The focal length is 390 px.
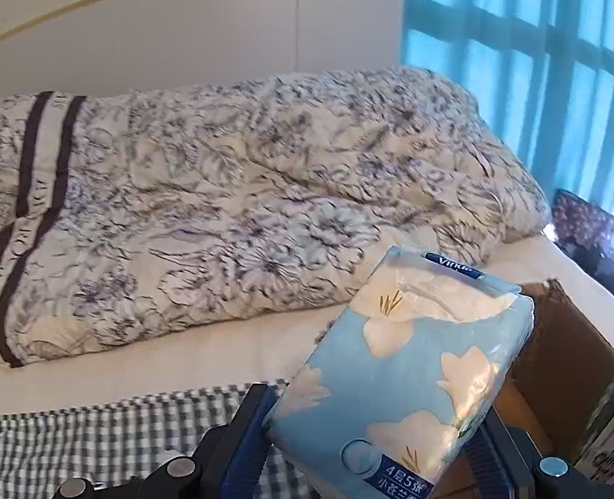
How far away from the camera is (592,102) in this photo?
4.466 feet

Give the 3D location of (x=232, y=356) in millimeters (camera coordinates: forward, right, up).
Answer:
(476, -97, -133)

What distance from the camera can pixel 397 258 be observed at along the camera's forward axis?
0.353ft

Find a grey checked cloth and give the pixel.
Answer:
[34,467]

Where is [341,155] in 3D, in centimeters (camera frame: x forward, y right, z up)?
(65.5, 5.6, 16.2)

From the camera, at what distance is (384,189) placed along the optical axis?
0.603 meters

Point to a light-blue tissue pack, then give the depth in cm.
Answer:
[406,385], 8.5 cm

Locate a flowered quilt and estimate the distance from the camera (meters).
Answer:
(192, 215), 0.630 meters

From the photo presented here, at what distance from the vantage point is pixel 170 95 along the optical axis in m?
0.841

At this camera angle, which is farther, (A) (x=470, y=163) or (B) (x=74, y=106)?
(B) (x=74, y=106)

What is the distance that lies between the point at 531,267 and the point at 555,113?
4.135ft

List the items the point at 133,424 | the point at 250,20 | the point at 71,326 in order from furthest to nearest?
the point at 250,20 > the point at 71,326 > the point at 133,424

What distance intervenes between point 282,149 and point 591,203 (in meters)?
1.726

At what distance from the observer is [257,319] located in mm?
529

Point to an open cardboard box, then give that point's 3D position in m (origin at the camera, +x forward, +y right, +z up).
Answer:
(557,328), at (0.301, 0.231, -0.070)

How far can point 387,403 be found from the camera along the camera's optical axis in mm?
84

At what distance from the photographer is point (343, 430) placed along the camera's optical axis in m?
0.085

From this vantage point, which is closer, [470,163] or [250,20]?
[470,163]

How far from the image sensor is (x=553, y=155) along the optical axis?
149.8 centimetres

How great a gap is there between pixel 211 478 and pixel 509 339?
7.8 cm

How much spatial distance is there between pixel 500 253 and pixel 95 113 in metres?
0.937
